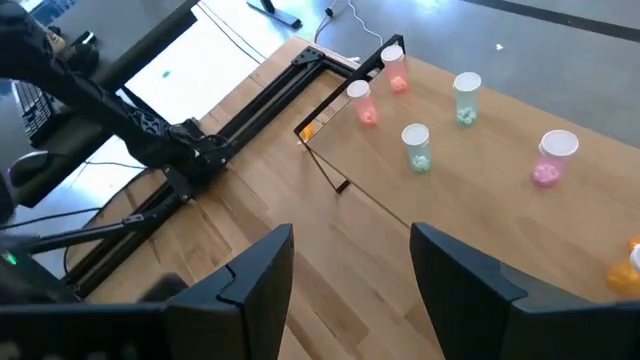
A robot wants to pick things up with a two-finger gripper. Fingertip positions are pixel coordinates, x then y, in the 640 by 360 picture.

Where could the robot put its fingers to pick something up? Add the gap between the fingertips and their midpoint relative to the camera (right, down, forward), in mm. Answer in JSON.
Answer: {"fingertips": [[378, 76], [414, 66]], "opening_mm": 47, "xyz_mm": [90, -140, 416]}

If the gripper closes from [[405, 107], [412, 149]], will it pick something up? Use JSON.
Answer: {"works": false, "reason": "finger_hits_object"}

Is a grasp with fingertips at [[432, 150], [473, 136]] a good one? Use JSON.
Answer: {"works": false, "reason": "finger_hits_object"}

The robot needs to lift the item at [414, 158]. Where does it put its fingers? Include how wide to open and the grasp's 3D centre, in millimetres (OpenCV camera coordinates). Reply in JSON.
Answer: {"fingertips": [[396, 155], [441, 147]], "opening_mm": 47, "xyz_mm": [99, -31, 348]}

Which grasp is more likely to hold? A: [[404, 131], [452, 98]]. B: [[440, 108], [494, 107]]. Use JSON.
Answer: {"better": "B", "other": "finger_hits_object"}

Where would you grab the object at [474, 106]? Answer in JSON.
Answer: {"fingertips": [[444, 102], [490, 100]]}

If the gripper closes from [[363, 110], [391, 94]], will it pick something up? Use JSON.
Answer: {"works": false, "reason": "finger_hits_object"}

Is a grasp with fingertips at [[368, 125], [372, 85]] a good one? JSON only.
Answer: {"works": true}

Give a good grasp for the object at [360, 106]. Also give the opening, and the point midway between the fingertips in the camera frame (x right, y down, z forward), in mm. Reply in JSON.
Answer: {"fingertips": [[346, 112], [381, 98]], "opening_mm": 46, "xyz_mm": [47, -93, 406]}

